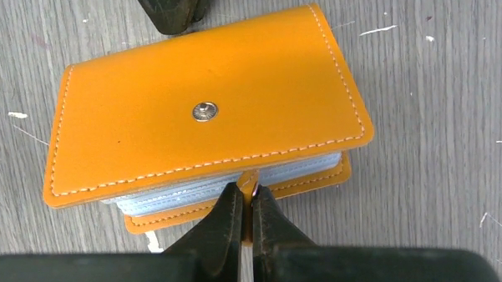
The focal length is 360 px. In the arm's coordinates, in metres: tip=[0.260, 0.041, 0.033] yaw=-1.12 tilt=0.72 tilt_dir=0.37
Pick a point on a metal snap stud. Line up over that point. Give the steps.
Metal snap stud: pixel (205, 111)
Going straight down, the gripper lands at: (243, 178)
Offset right in the image ≈ -0.015 m
Offset up in the image ≈ 0.035 m
Image right, in the arm's axes = (cos(yaw), sin(yaw)) = (cos(-1.12), sin(-1.12)) = (0.436, -0.900)
Image up, in the arm's axes = (-sin(yaw), cos(yaw)) = (0.900, 0.436)
Move = offset right × image right + offset up × image up = -0.015 × (0.436, -0.900) + 0.035 × (0.900, 0.436) = (0.025, 0.029) m
Target = tip + move = (0.260, 0.041) + (0.025, 0.029) = (0.285, 0.070) m
Distance to move = √(0.025² + 0.029²) = 0.038 m
Lined up before the move (within 0.02 m)? 0.038 ≥ 0.02, so no
